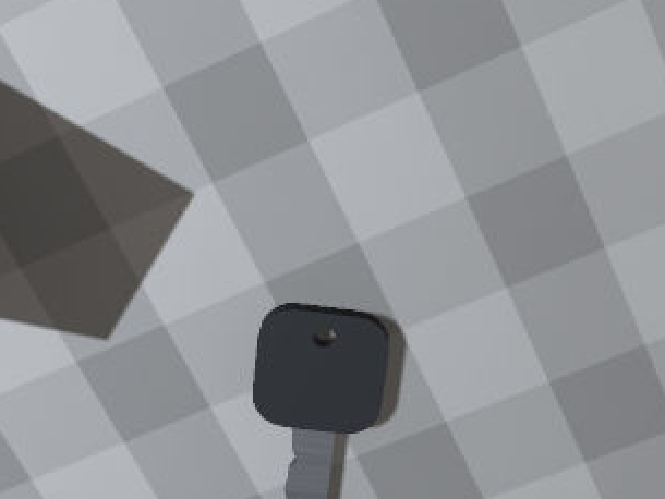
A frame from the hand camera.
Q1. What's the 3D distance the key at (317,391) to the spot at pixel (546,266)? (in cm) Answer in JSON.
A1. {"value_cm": 4.7}

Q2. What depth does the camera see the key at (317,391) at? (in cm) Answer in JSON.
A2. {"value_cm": 16.9}

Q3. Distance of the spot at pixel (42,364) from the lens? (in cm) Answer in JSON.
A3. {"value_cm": 17.3}

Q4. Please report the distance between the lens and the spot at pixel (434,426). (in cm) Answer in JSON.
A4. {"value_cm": 17.4}

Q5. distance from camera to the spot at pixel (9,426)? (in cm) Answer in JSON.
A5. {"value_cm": 17.9}

